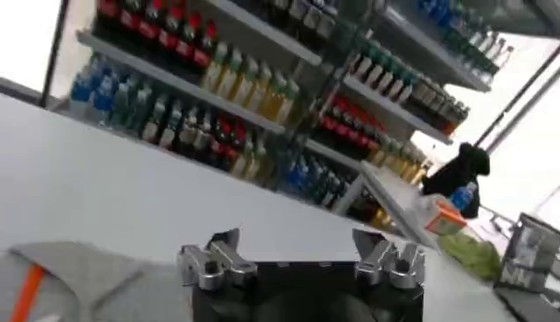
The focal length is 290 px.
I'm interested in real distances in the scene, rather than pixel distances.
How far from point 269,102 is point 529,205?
10.446 ft

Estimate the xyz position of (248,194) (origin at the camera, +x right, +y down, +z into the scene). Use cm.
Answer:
(-6.5, 6.1, 58.9)

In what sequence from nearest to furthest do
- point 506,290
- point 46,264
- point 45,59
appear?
1. point 46,264
2. point 506,290
3. point 45,59

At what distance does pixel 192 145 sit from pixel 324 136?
66.3 cm

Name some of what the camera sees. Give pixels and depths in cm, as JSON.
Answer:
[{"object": "grey T-shirt", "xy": [52, 281], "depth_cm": 27.2}]

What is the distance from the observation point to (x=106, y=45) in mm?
1064

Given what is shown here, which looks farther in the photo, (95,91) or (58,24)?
(95,91)

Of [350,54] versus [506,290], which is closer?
[506,290]

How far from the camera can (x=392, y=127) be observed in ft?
6.317

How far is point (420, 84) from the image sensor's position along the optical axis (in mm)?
1492

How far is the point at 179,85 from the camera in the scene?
119.1 cm

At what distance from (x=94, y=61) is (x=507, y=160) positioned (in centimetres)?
322.9

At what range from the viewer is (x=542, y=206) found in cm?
302.8

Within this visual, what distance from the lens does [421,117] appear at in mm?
1631

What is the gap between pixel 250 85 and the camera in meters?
1.275

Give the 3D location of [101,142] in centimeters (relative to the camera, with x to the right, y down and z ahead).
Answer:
(-30.1, -3.7, 48.0)

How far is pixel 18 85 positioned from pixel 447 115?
7.931 ft

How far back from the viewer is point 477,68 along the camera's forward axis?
157.2cm
